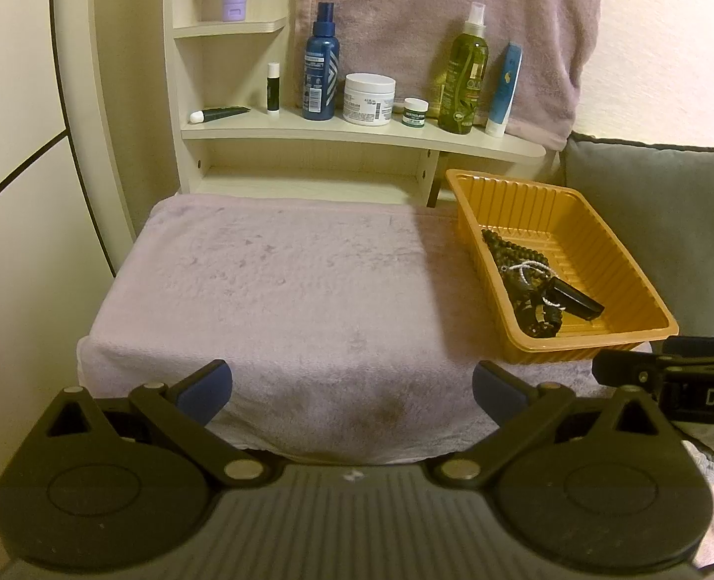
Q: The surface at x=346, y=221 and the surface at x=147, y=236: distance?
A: 22.6 centimetres
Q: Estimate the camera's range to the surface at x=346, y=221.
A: 37.8 centimetres
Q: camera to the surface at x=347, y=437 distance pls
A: 27.4 centimetres
